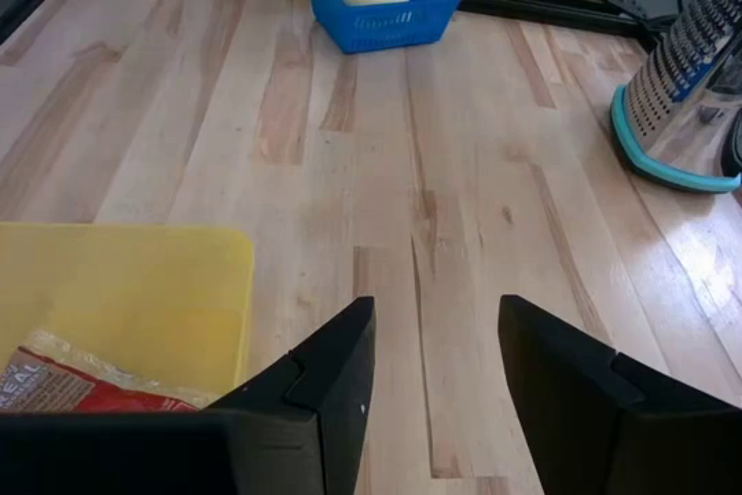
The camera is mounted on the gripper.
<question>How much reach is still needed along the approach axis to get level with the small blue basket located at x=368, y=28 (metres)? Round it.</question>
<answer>0.42 metres or so.</answer>
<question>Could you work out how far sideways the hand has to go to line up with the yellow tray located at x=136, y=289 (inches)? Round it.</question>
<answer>From here, 7 inches to the left.</answer>
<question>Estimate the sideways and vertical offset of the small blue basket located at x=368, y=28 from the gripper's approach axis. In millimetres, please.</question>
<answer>Move 48 millimetres to the left and 103 millimetres up.</answer>
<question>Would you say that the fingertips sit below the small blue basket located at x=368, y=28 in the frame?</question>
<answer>Yes.</answer>
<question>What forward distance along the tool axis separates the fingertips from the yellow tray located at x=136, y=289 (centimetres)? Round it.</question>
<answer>Roughly 14 centimetres ahead of the tips.</answer>
